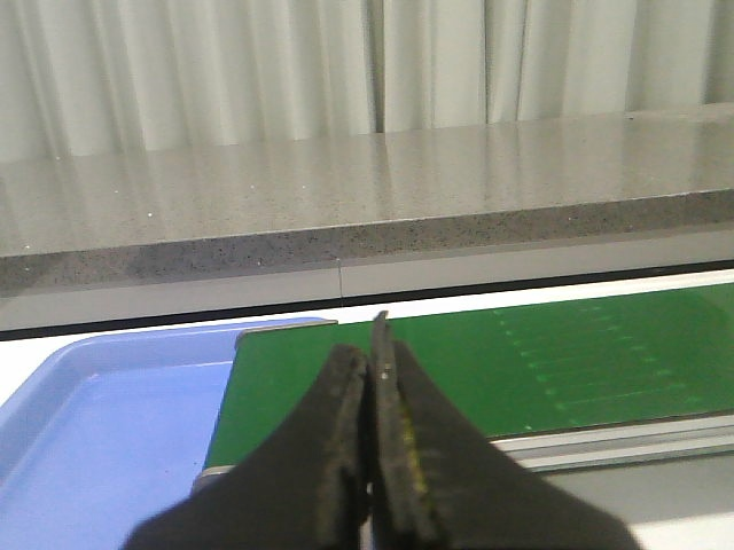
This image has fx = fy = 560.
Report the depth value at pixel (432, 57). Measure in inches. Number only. 46.4
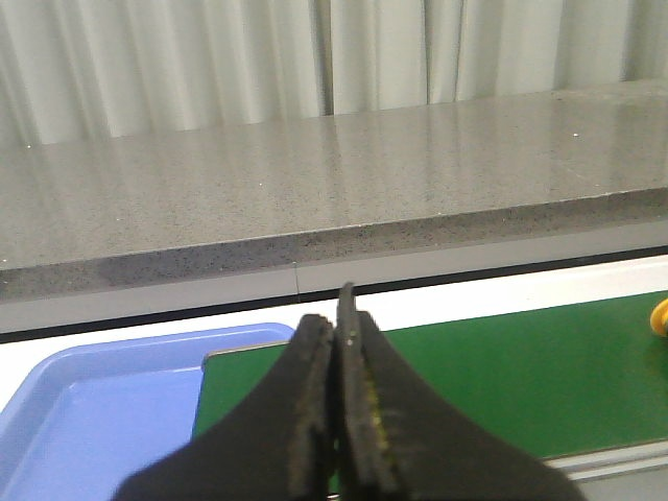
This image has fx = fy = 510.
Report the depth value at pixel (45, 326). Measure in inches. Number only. 23.8
